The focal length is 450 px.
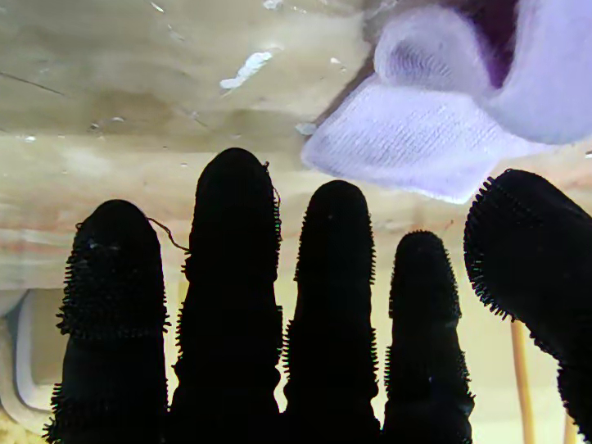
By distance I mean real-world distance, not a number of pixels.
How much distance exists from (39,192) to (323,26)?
119 millimetres

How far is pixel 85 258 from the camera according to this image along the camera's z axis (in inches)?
3.43

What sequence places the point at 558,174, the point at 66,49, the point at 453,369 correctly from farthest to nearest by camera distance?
the point at 558,174 > the point at 453,369 > the point at 66,49

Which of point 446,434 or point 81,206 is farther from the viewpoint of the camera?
point 81,206

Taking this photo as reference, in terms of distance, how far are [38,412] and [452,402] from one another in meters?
0.402

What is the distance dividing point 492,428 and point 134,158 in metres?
0.410

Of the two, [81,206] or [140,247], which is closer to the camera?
[140,247]

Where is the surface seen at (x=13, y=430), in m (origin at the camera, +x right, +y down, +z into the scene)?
(-0.236, 0.175, 0.378)

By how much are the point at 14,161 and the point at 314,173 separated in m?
0.086

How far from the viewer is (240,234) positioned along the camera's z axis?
0.089m

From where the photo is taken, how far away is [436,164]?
12.6 centimetres

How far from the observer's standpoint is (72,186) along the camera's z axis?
0.150m

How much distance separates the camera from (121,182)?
0.486ft

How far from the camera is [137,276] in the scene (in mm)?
89

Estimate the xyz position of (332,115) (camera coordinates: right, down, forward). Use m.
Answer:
(0.009, -0.026, 0.110)

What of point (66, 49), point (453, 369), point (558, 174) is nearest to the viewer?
point (66, 49)

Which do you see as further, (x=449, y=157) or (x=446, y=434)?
(x=449, y=157)

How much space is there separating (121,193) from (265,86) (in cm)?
8.3

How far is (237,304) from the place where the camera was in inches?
3.48

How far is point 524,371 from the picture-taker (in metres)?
0.407

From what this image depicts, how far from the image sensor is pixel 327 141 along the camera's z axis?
0.398 ft

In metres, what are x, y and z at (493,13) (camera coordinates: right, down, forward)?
(0.033, -0.035, 0.075)

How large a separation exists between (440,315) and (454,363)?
12mm
